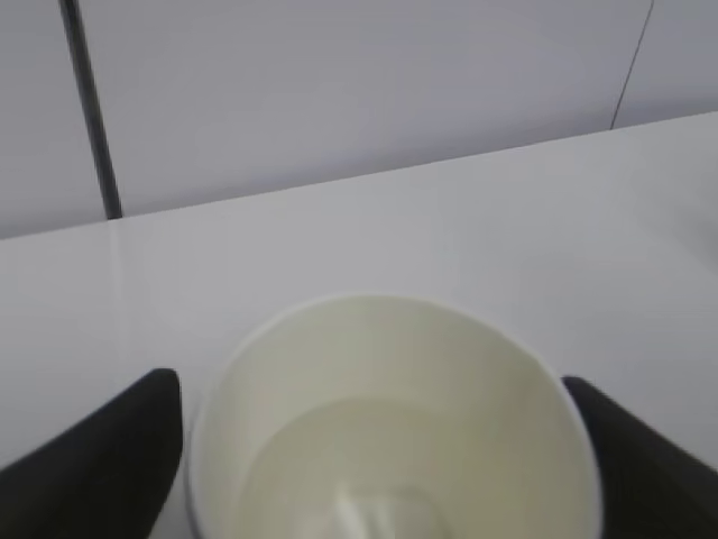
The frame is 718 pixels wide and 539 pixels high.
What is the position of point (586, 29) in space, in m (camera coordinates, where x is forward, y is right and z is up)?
(0.395, 0.161, 0.157)

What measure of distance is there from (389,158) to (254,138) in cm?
9.9

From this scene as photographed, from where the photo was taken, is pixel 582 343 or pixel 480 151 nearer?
pixel 582 343

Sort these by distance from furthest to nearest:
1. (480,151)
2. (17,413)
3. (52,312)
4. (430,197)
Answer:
(480,151) → (430,197) → (52,312) → (17,413)

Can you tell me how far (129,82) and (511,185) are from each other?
23.1 cm

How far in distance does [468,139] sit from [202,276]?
0.23m

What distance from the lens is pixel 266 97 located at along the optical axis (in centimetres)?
30.9

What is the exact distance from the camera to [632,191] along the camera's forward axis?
0.36m

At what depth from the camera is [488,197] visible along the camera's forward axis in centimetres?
34.3

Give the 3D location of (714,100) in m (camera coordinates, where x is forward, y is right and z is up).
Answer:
(0.507, 0.323, 0.137)

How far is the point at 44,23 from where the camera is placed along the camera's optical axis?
0.24m

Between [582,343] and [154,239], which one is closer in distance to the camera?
[582,343]

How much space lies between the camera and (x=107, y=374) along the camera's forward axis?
210 millimetres

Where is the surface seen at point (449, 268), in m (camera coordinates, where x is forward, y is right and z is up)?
(0.280, 0.046, -0.009)

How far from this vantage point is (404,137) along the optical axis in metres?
0.37

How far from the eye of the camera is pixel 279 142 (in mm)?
327

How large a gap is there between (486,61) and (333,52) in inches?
4.48

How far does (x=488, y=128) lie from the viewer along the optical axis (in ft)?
1.32

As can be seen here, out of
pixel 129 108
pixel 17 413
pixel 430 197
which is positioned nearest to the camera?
pixel 17 413

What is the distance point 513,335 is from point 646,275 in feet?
0.31

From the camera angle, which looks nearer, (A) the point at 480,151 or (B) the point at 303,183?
(B) the point at 303,183

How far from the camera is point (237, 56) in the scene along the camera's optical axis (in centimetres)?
28.9

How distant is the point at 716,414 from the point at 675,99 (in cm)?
36.0
